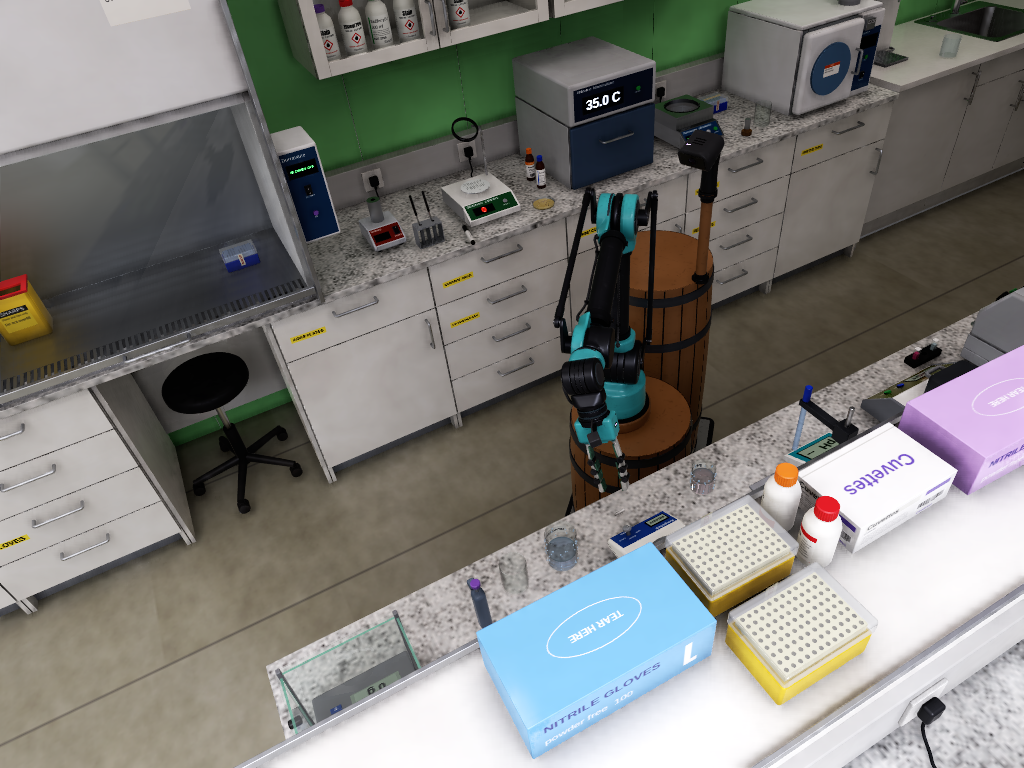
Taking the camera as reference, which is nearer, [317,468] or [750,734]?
[750,734]

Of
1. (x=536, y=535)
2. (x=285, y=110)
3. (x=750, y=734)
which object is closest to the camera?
(x=750, y=734)

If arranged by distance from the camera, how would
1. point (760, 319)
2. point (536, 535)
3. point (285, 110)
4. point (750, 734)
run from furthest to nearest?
point (760, 319), point (285, 110), point (536, 535), point (750, 734)

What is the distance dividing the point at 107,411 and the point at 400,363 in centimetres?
103.6

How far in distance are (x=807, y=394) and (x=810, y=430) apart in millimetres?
398

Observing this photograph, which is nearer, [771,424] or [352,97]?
[771,424]

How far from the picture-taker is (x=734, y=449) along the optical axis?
71.21 inches

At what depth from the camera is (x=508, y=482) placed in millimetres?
2983

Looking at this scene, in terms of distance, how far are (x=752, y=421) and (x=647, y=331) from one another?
50.67 inches

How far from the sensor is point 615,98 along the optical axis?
2.768m

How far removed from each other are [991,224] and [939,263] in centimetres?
55.1

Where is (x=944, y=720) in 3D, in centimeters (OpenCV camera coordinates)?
(77.3, 60.2, 128.4)

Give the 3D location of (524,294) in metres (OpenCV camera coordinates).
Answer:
(0.052, -0.370, 2.970)

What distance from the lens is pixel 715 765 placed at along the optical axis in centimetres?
69.3

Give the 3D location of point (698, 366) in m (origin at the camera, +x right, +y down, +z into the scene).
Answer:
(0.623, -0.058, 2.400)

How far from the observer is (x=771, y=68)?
3.246 m

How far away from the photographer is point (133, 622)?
2.656 meters

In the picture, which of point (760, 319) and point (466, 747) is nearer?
point (466, 747)

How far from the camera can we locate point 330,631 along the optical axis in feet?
8.358

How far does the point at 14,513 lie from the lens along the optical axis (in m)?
2.448

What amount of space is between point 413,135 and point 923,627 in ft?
9.057

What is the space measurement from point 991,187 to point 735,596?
4.664 meters

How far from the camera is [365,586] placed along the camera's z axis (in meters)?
2.673
